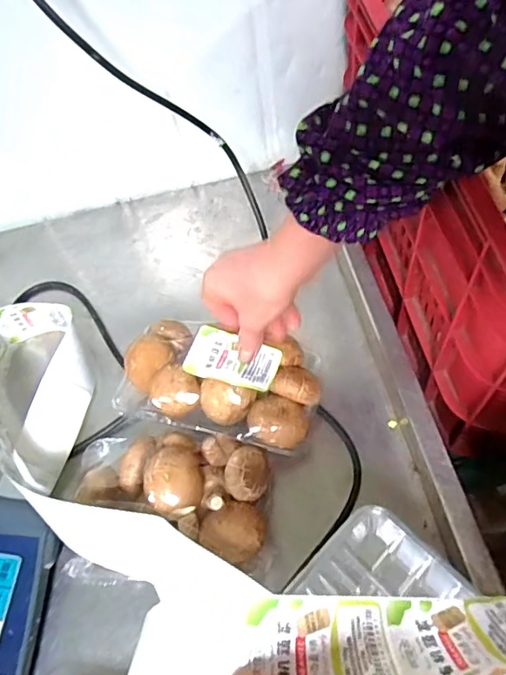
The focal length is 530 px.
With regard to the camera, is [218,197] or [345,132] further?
[218,197]

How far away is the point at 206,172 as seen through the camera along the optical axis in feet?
2.160

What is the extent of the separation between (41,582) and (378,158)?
41.3 cm

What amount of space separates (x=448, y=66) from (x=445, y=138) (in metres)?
0.035

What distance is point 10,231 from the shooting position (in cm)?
66.4

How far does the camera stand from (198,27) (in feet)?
1.622

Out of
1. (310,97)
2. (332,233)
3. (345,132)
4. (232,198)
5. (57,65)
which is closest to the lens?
(345,132)

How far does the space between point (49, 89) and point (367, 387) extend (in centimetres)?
43.4

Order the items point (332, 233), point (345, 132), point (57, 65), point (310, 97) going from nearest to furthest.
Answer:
1. point (345, 132)
2. point (332, 233)
3. point (57, 65)
4. point (310, 97)

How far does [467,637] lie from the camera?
284 mm

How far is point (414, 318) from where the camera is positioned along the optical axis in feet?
1.667

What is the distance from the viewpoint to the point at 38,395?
51.9 cm

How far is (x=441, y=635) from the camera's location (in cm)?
28.5

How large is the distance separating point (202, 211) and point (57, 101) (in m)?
0.197

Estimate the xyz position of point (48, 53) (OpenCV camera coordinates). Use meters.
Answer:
(-0.192, -0.266, 0.488)

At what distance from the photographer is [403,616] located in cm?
28.8

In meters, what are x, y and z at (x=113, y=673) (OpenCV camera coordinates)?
(-0.109, 0.262, 0.427)

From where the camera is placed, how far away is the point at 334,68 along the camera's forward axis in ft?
1.813

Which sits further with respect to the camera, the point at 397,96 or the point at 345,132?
the point at 345,132

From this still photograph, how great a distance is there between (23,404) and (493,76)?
0.510 metres

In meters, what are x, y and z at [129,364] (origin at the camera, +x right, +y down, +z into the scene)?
(-0.111, 0.024, 0.479)

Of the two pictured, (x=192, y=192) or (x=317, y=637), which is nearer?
(x=317, y=637)

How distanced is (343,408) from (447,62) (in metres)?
0.319
